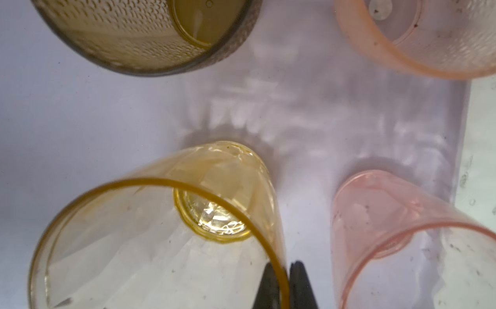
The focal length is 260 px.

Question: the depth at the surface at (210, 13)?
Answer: The surface at (210, 13) lies at roughly 14.9 centimeters from the camera.

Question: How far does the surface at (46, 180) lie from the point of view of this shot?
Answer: The camera sees the surface at (46, 180) at a depth of 19.2 centimeters.

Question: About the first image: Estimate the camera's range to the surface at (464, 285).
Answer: The estimated depth of the surface at (464, 285) from the camera is 12.3 centimeters.

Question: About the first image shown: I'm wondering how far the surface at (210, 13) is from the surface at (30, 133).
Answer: Between the surface at (30, 133) and the surface at (210, 13), the distance is 13.3 centimeters.

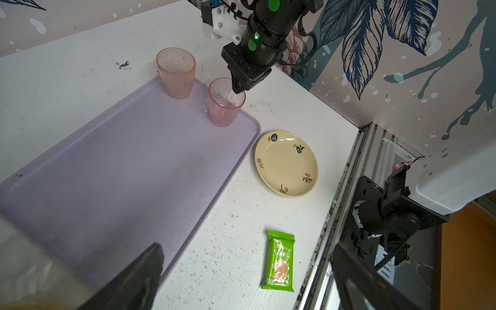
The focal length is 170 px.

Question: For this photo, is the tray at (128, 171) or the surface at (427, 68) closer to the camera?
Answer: Between the surface at (427, 68) and the tray at (128, 171), the nearer to the camera turns out to be the tray at (128, 171).

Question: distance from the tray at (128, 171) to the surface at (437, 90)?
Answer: The actual distance between the tray at (128, 171) and the surface at (437, 90) is close to 69.4 centimeters.

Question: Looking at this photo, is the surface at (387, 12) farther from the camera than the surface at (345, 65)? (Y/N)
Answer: N

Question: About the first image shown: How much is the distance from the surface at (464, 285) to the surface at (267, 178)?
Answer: Taking depth into account, the surface at (464, 285) and the surface at (267, 178) are 11.4 centimeters apart.

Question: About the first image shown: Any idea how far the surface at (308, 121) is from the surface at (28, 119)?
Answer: The real-world distance between the surface at (308, 121) and the surface at (28, 119) is approximately 17.2 centimeters.

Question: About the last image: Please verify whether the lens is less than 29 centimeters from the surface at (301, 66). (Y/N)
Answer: N

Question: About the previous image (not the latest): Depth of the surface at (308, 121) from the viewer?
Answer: The range from the camera to the surface at (308, 121) is 15.9 centimeters.

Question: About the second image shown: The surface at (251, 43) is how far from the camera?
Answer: The camera sees the surface at (251, 43) at a depth of 25.4 centimeters.

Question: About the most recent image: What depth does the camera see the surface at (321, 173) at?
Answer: The surface at (321, 173) is at a depth of 41.7 centimeters.

